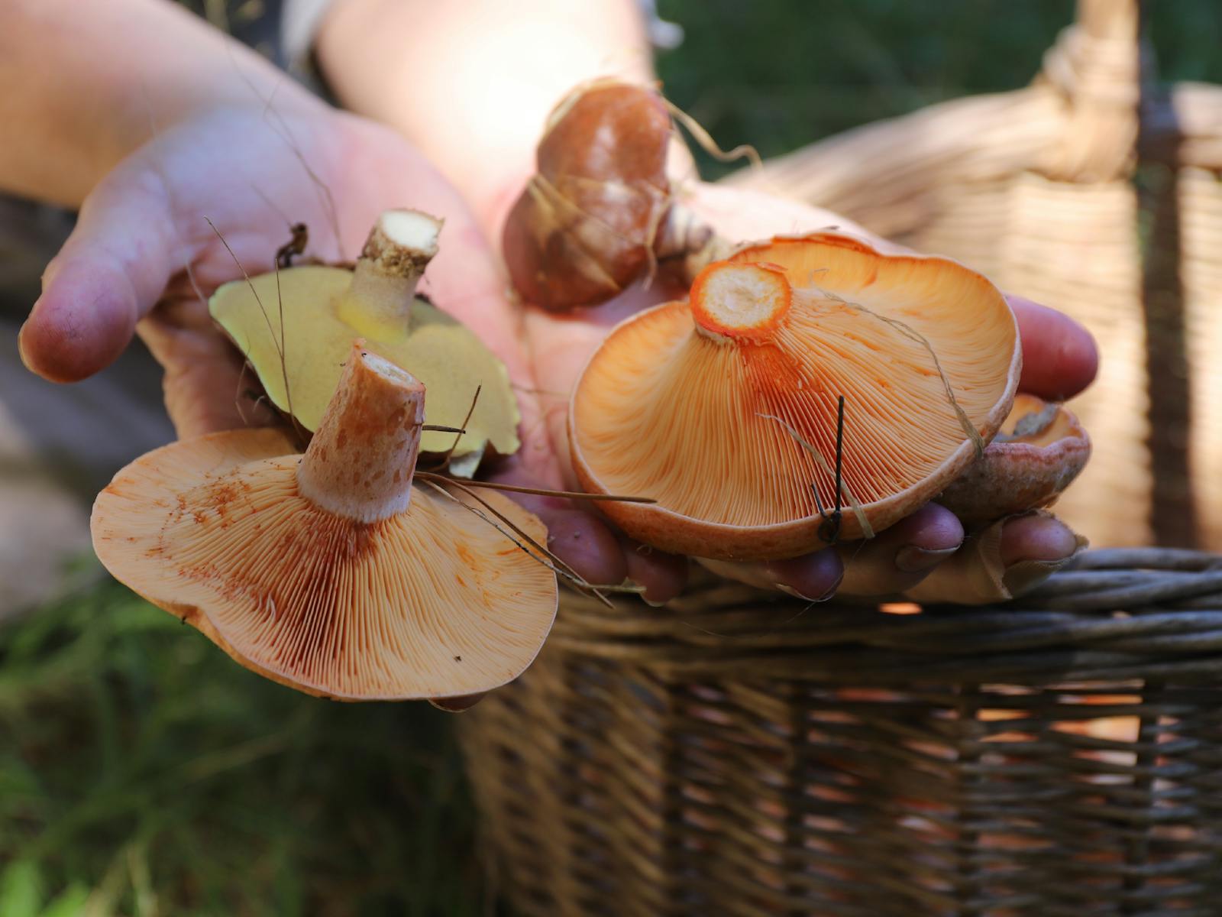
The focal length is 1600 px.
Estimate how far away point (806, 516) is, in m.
0.32
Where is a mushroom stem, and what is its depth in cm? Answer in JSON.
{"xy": [366, 442], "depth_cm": 31.0}
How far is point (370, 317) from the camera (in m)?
0.36
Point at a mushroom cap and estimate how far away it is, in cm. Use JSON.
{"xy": [325, 572], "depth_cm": 31.3}
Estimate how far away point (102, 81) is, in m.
0.43
